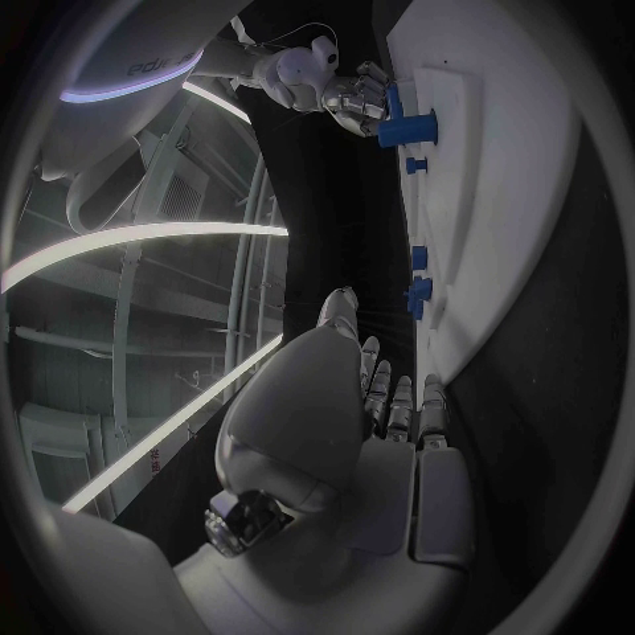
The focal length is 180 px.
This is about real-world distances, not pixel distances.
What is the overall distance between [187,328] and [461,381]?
249.3 cm

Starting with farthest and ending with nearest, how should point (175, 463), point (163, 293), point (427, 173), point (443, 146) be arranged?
point (163, 293) → point (175, 463) → point (427, 173) → point (443, 146)

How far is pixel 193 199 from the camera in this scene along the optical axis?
183.2 cm

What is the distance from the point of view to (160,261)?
1532 millimetres

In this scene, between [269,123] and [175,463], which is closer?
[175,463]

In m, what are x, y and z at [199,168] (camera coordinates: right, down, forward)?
(-1.673, -1.691, 1.828)

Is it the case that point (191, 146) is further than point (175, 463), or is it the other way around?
point (191, 146)

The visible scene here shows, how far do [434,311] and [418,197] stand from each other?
5.88 inches

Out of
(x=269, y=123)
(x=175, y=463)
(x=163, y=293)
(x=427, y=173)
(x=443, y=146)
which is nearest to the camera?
(x=443, y=146)

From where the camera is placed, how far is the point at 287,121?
961mm

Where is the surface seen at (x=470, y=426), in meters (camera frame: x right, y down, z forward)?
(0.082, 0.046, 0.070)

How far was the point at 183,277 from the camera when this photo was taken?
178.3 cm

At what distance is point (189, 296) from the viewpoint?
73.10 inches

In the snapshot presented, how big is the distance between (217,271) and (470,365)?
259.6cm

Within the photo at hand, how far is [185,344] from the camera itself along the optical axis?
1867 mm

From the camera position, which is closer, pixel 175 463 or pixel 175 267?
pixel 175 463

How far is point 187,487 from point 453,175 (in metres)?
1.064

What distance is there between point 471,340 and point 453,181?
0.064 metres

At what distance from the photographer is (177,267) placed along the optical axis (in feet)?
5.659

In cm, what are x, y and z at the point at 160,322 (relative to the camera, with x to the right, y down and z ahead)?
(-183.8, 1.6, 160.0)

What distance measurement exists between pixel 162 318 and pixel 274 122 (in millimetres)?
1981

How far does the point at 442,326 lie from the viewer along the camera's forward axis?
123 millimetres

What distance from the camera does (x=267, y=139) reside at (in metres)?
1.111
